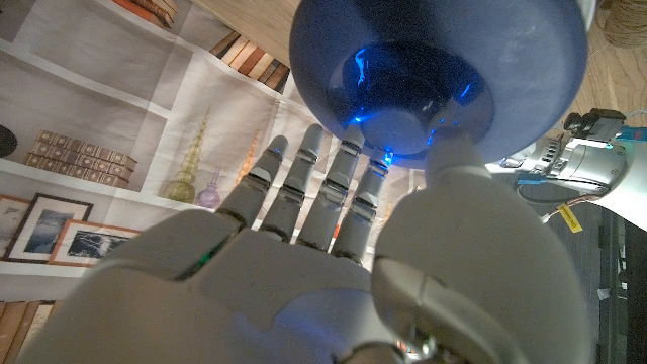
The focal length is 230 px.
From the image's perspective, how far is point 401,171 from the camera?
32.84 inches

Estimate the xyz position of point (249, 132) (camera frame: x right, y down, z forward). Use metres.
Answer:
(-0.192, -0.130, 0.556)

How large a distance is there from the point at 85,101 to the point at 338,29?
543 millimetres

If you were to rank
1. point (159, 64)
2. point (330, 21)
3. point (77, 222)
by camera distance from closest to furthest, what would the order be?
point (330, 21), point (77, 222), point (159, 64)

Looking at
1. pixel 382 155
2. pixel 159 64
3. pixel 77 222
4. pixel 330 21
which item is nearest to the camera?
pixel 330 21

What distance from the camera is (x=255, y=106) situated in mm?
568

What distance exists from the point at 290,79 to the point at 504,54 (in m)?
0.61

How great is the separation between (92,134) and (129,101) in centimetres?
8.4

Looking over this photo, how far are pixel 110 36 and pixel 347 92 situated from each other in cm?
56.7

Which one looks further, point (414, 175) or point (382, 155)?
point (414, 175)

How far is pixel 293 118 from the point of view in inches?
24.44

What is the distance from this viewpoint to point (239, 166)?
1.768ft

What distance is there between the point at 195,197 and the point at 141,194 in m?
0.09

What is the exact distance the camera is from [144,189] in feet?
1.48

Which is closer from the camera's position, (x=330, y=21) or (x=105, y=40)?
(x=330, y=21)

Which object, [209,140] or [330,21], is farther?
[209,140]

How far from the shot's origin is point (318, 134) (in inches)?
5.99

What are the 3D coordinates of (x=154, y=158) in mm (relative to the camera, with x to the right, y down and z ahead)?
(-352, -60, 460)

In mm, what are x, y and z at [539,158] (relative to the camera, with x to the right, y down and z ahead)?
(256, -36, 274)

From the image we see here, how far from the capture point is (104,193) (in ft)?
1.37

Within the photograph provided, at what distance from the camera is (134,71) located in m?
0.45

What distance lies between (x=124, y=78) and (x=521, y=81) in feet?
1.99

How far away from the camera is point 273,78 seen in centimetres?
59.7
